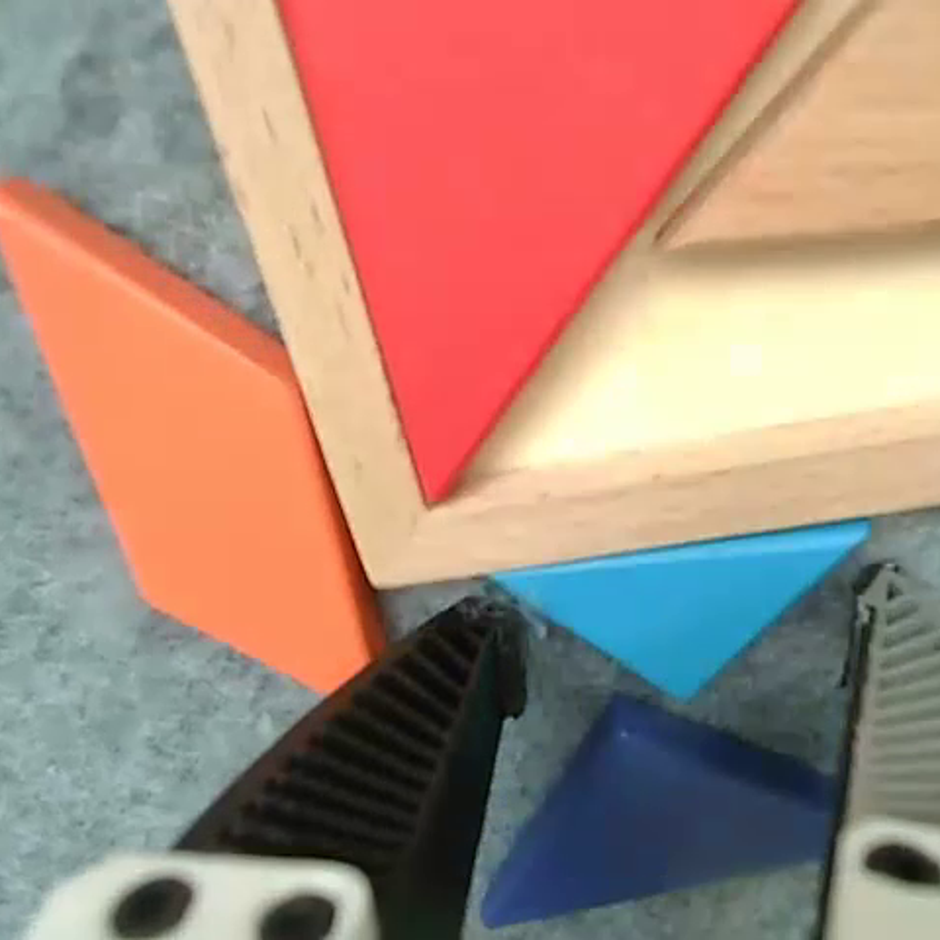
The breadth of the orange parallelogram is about 2.6 cm.
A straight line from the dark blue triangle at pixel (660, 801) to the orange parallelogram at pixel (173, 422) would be 8.1 cm long.
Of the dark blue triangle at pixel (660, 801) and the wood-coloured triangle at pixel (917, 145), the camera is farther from the dark blue triangle.
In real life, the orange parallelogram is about 5.6 cm long.
